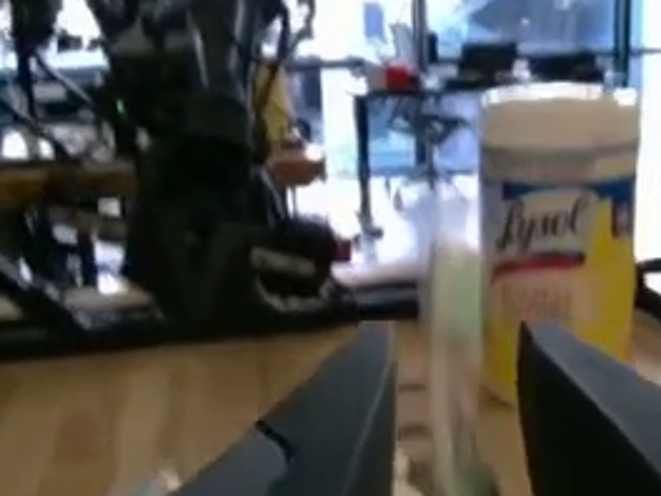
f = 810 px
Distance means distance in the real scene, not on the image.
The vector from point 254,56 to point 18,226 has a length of 134 cm.
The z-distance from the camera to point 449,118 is 376 cm.
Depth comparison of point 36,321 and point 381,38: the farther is point 381,38.
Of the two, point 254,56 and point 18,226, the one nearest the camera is point 254,56.
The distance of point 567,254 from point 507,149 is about 8 cm.
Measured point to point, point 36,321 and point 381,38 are 387 cm apart.
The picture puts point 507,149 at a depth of 52 cm.
